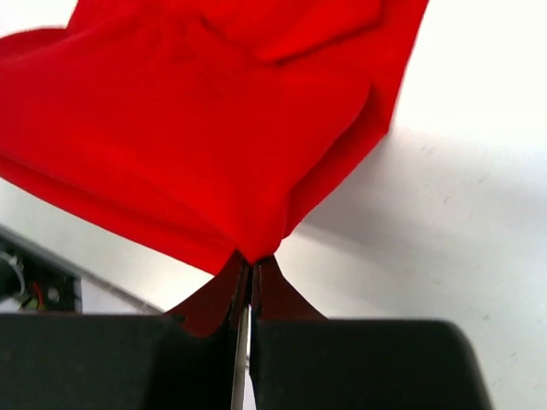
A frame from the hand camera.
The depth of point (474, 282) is 258 millimetres.
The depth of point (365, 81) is 237 millimetres.
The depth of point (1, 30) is 384 millimetres.
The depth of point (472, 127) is 232 millimetres.
